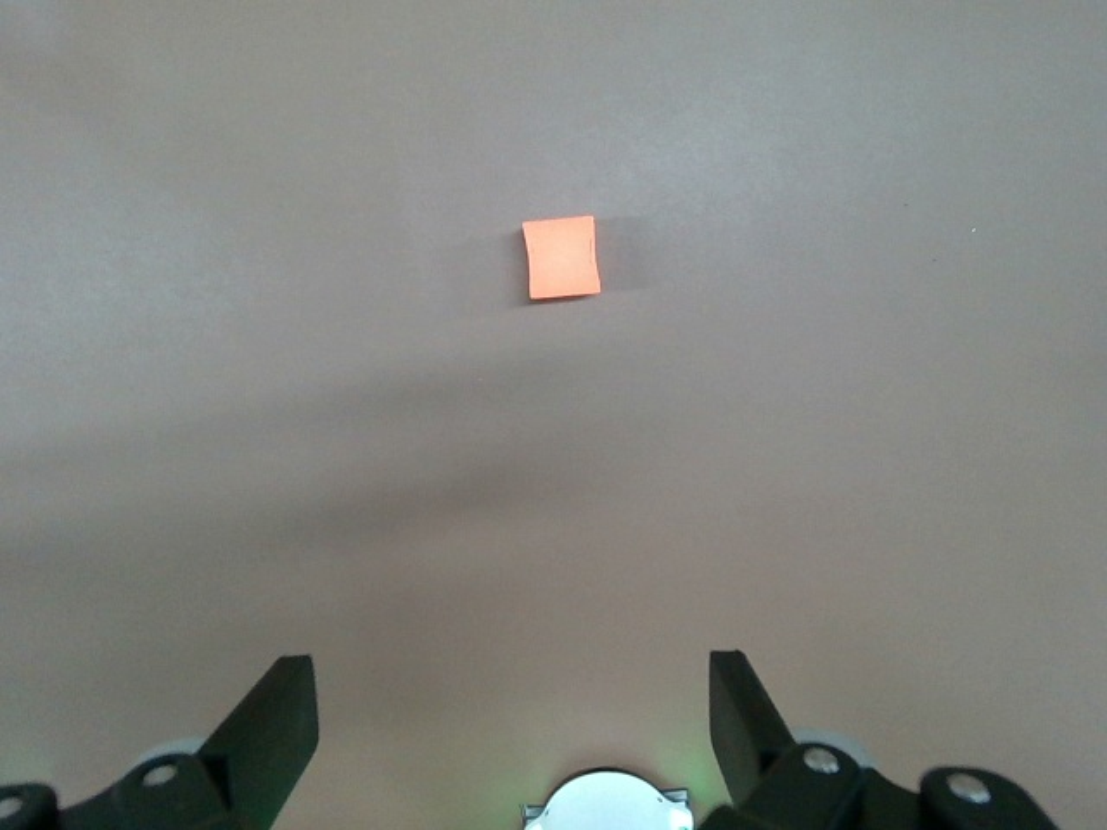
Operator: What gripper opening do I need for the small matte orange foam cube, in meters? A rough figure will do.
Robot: 0.06
